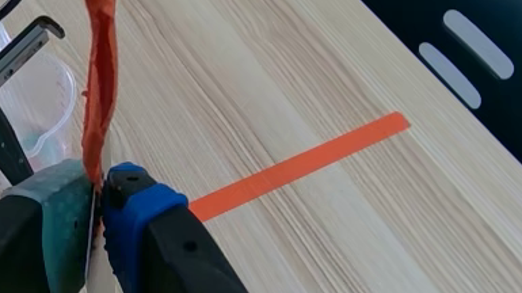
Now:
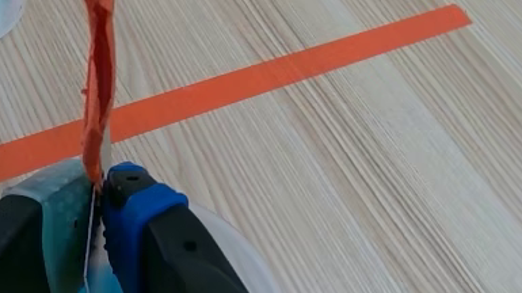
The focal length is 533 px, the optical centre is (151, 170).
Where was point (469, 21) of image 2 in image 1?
[408, 124]
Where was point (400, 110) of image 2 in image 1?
[348, 207]
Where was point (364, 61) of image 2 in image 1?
[320, 169]
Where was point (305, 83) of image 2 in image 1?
[275, 192]
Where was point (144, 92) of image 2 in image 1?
hidden
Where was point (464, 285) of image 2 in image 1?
out of view
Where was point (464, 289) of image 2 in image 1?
out of view
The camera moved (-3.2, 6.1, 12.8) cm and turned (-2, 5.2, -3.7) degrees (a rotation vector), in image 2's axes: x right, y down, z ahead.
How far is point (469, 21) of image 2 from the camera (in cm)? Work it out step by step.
In image 1: (408, 124)
Lens distortion: too large to triangulate
Depth ~ 37.1 cm
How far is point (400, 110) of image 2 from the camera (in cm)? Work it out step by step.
In image 1: (348, 207)
Lens distortion: small
Corrected for the turn = (348, 207) rotated by (2, -5.2, 3.7) degrees = (292, 198)
Disparity in x = 292 - 400 = -108 px
Pixels from centre = 292 - 151 = 141 px
Depth = (focal length * move right - pixels from centre * move ahead) / disparity = (533 * (-3.2) - 141 * 12.8) / (-108) = (-1705.6 - 1804.8) / (-108) = -3510.4 / (-108) = 32.5 cm
